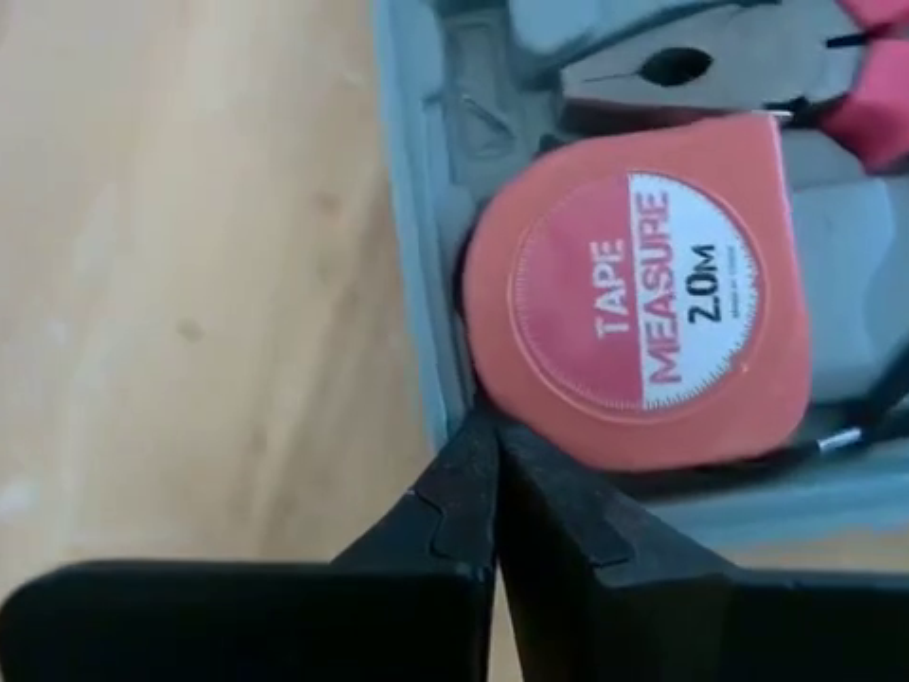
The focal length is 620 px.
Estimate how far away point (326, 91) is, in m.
0.133
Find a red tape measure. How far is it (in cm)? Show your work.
Location: (644, 285)
Edge pixels: (609, 137), (658, 468)
Size in the image = √((658 - 609)² + (468 - 137)²) = 335 px
Actual size ≈ 5.6 cm
Distance = focal length · actual size / size in the image = 620 · 5.6 / 335 = 10.4 cm
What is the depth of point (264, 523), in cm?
12.7
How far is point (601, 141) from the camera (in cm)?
10.6
